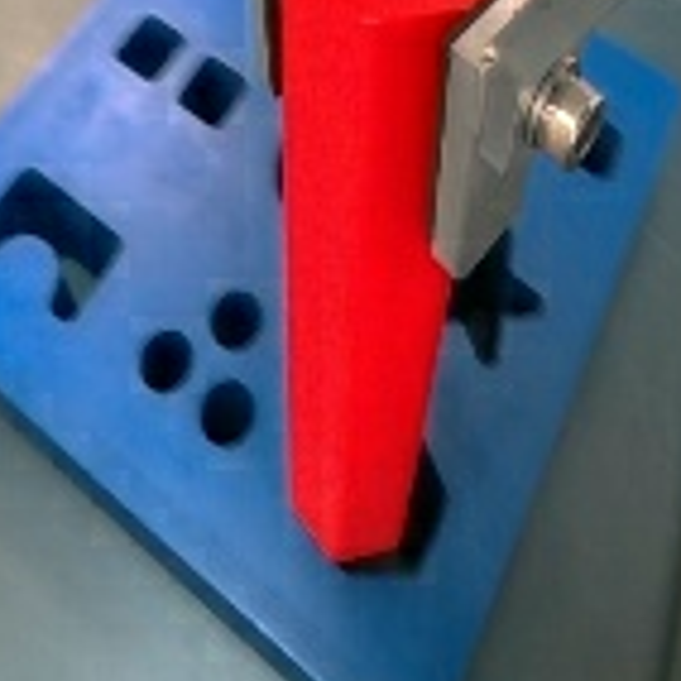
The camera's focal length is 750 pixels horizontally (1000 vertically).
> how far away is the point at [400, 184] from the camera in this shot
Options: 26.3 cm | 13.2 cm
13.2 cm
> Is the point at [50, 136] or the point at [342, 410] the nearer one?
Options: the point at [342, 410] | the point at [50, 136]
the point at [342, 410]
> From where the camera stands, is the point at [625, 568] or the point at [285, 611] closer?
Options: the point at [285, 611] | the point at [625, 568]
the point at [285, 611]
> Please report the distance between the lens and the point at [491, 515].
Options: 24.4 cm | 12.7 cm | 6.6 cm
24.4 cm
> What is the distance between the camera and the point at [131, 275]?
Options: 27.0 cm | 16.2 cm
27.0 cm
